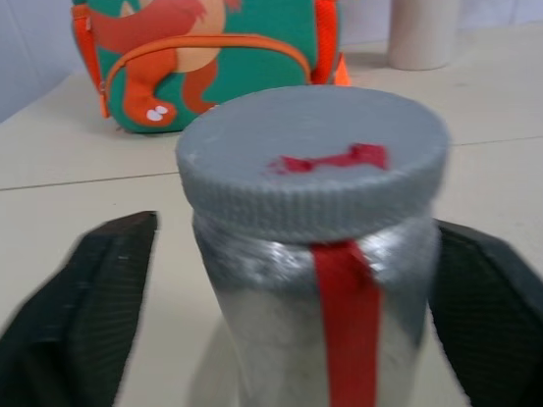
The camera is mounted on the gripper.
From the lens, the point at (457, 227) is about 8.5 cm away.
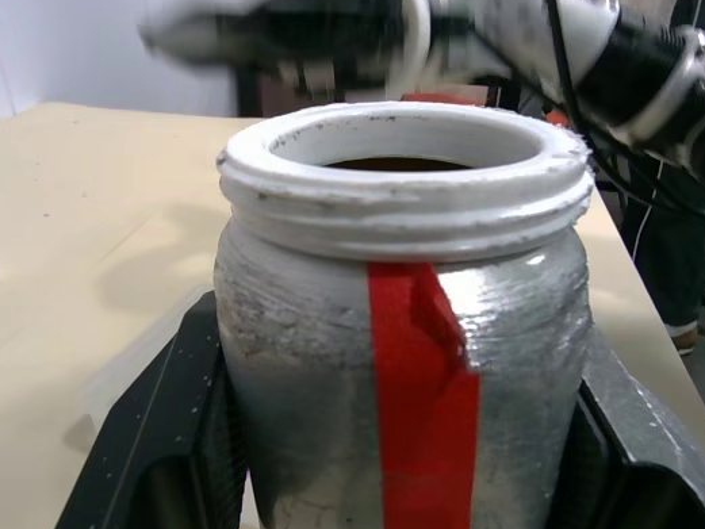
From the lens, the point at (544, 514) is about 6.8 cm away.
